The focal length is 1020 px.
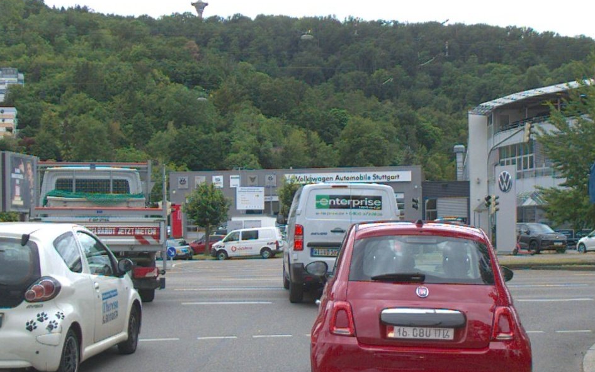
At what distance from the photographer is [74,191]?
18.2m

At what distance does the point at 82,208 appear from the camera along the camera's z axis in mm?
17540

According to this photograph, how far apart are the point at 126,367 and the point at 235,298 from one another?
832 centimetres

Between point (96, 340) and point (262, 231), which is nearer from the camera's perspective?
point (96, 340)

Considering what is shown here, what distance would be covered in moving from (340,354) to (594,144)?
231 ft

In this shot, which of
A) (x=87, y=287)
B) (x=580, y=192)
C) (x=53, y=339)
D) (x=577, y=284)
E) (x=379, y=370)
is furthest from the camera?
(x=580, y=192)

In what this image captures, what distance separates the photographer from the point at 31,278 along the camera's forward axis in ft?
27.6

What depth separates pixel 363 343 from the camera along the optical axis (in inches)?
272

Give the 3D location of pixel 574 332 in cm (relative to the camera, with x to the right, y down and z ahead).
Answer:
(375, 189, 1378)

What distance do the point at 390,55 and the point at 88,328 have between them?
2393 centimetres

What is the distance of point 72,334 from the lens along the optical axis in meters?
9.02

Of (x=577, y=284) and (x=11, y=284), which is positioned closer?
(x=11, y=284)

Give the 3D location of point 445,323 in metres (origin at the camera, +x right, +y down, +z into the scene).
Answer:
(1.00, 0.89, 6.90)

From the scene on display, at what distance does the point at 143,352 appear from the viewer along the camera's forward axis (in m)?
11.4

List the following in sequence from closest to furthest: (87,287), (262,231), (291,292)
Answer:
(87,287) < (291,292) < (262,231)

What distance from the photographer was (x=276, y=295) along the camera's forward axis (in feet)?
62.7

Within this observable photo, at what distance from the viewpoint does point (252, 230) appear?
67.5 metres

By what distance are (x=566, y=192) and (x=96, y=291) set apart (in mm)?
69224

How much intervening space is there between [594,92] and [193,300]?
63.3m

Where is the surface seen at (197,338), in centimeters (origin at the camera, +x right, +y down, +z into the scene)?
(-126, 183, 1276)

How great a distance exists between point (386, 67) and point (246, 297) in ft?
37.9

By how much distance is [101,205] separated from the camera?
17600mm

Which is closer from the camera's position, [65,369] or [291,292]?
[65,369]
